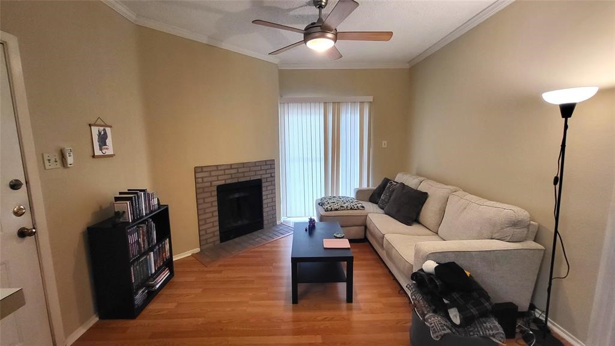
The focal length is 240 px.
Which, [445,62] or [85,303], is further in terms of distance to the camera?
[445,62]

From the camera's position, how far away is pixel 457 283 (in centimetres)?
150

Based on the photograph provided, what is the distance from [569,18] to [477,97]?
888 mm

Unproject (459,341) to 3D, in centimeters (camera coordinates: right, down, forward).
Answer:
(89, 99, 142)

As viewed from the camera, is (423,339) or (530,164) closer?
(423,339)

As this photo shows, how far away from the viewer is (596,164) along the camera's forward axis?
1497mm

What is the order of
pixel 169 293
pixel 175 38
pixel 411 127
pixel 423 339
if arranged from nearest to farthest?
1. pixel 423 339
2. pixel 169 293
3. pixel 175 38
4. pixel 411 127

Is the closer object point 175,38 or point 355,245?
point 175,38

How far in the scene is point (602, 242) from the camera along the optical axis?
4.85ft

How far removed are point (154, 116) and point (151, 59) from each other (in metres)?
0.59

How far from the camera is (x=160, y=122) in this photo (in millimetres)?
2682

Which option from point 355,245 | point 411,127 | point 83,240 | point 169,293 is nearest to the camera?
point 83,240

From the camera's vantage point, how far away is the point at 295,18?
2441 millimetres

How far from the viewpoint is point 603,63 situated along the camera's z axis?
146cm

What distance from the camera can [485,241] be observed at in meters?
1.81

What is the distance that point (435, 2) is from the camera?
7.08ft

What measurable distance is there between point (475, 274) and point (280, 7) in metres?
2.73

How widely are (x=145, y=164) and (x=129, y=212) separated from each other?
0.79 meters

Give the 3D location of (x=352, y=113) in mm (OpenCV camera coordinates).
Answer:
(754, -996, 4070)

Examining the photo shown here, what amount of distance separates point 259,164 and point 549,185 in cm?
315

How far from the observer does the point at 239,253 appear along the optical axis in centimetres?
302

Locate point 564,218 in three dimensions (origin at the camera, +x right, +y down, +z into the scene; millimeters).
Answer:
(1778, 313, 1670)

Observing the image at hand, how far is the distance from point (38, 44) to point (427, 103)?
156 inches
